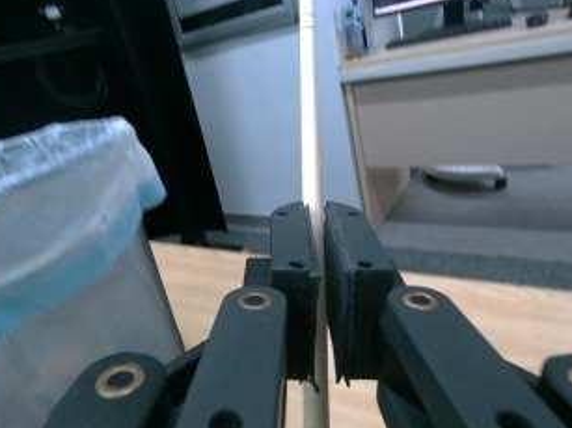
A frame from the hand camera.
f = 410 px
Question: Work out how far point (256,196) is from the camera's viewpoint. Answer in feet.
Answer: 6 feet

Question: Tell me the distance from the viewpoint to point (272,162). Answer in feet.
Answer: 6 feet

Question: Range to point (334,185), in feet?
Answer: 6 feet

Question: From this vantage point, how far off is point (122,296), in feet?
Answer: 1 foot

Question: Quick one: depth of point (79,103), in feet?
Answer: 5 feet

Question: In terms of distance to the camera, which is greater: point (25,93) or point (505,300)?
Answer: point (25,93)

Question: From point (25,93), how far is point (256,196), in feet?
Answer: 3 feet

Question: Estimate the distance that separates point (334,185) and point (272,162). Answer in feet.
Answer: 1 foot

